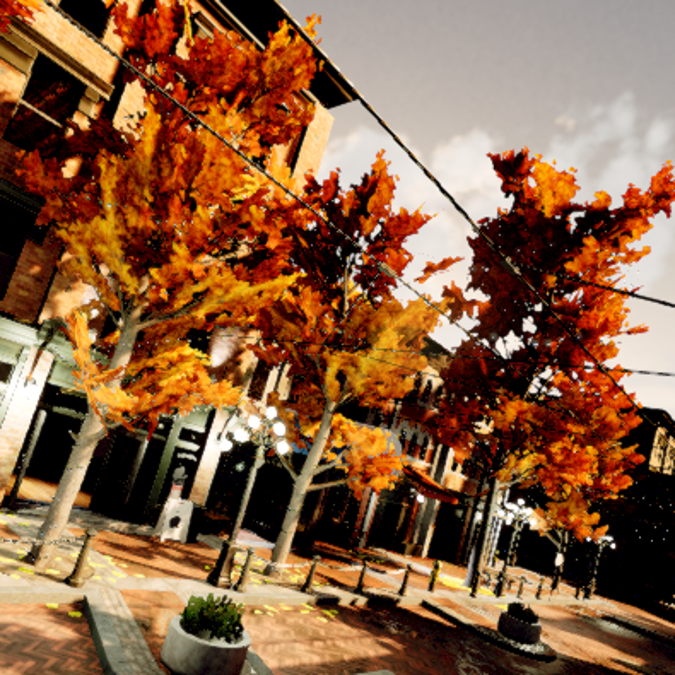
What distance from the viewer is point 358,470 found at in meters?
12.2

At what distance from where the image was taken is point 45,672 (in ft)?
18.5

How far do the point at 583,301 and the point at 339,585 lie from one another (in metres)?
14.4

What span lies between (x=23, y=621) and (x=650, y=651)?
20.0 meters

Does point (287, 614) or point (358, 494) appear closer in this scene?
point (287, 614)

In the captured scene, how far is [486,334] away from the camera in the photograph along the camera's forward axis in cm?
2402

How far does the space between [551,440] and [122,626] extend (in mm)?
15072

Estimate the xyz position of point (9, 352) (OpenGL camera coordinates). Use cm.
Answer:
(-677, -36, -1116)

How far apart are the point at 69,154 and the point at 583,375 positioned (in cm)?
1646

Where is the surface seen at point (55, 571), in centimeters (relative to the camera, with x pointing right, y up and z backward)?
(-456, -381, -844)

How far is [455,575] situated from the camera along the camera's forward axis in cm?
2203

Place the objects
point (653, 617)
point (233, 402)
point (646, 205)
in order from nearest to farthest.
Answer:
point (233, 402)
point (646, 205)
point (653, 617)

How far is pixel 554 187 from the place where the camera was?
1997cm

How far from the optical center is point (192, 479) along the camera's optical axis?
569 inches

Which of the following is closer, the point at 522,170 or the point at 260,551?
the point at 260,551

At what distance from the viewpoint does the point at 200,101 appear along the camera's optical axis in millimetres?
8954

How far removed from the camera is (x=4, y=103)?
1105 cm

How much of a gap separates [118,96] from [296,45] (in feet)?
15.2

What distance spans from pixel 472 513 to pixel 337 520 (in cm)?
982

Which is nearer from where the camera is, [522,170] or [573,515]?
[522,170]

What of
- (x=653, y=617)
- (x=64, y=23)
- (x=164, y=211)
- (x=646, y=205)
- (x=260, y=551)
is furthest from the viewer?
(x=653, y=617)

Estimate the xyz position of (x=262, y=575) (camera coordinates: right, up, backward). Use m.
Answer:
(-1.75, -5.57, -12.25)

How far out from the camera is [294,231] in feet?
47.7
